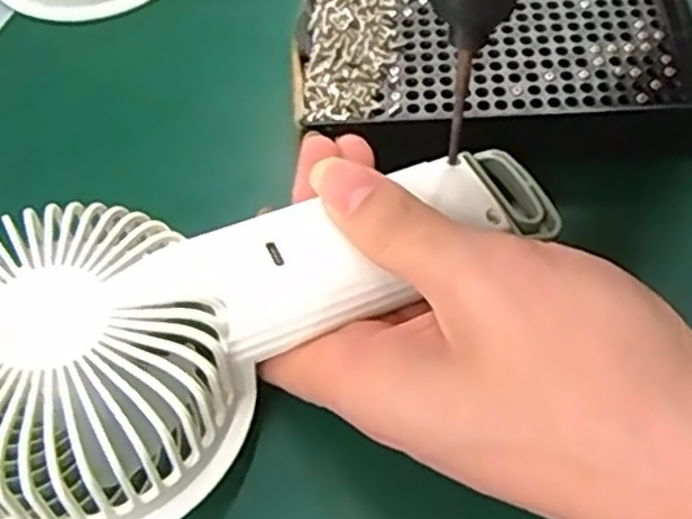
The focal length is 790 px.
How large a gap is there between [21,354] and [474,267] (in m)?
0.10

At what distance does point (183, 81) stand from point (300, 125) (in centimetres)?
9.0

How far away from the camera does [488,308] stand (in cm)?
16.7

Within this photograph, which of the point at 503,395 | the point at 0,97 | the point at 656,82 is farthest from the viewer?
the point at 0,97

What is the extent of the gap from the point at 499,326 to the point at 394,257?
40 mm

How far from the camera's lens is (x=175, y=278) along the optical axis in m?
0.20

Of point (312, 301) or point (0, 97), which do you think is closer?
point (312, 301)

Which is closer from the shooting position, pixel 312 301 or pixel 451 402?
pixel 451 402

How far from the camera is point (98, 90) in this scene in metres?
0.32

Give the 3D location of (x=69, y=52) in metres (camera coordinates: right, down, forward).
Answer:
(-0.112, -0.084, 0.326)

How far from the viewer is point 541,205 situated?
23.7cm

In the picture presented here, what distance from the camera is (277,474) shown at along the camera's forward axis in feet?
0.75

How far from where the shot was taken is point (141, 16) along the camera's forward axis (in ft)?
1.10

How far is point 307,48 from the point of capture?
283mm

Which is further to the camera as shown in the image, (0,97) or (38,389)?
(0,97)

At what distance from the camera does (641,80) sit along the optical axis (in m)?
0.28

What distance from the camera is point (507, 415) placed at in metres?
0.16

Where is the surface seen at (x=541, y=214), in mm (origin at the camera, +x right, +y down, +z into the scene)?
(59, -13, 235)

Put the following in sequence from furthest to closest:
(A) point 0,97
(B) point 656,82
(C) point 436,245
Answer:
(A) point 0,97
(B) point 656,82
(C) point 436,245

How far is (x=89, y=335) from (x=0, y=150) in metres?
0.15

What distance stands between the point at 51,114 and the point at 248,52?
84 millimetres

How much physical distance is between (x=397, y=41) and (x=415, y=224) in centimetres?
12.3

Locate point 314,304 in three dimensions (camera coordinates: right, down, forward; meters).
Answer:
(-0.008, 0.012, 0.206)
